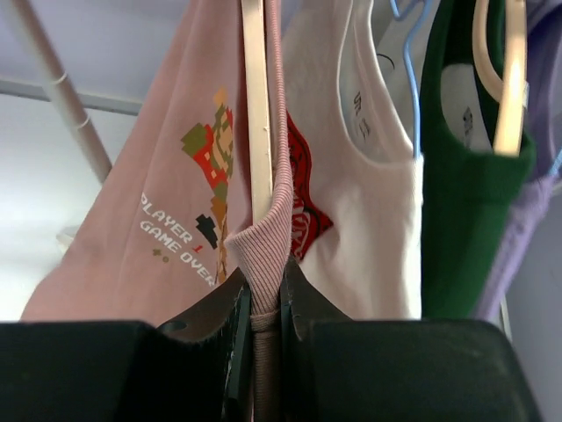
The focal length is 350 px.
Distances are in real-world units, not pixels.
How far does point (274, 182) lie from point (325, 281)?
214 millimetres

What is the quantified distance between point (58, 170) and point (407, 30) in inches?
21.96

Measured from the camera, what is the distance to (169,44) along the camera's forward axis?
53.9 centimetres

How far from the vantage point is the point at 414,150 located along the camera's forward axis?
210 millimetres

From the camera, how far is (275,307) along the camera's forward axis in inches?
3.37

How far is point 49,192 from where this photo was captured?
1.811ft

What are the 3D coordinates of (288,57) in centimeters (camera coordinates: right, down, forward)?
(0.6, -17.9, 39.7)

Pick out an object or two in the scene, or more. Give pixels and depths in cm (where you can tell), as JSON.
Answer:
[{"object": "thin blue hanger", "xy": [407, 54]}, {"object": "green garment", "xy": [465, 176], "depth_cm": 19.8}, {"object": "red logo", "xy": [301, 227], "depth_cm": 38.4}]

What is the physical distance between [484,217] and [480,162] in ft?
0.102

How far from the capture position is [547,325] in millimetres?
533

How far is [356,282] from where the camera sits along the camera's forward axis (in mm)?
269

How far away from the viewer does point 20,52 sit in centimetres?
58.0

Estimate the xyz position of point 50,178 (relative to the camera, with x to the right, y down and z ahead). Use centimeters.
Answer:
(-38.0, -5.8, 56.2)

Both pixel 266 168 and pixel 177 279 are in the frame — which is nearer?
pixel 266 168

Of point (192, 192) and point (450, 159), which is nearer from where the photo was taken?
point (450, 159)

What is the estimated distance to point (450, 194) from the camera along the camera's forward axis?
0.205 metres

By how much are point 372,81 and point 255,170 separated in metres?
0.191

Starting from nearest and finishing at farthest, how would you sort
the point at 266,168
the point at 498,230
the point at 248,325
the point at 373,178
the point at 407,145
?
the point at 248,325 → the point at 266,168 → the point at 498,230 → the point at 407,145 → the point at 373,178
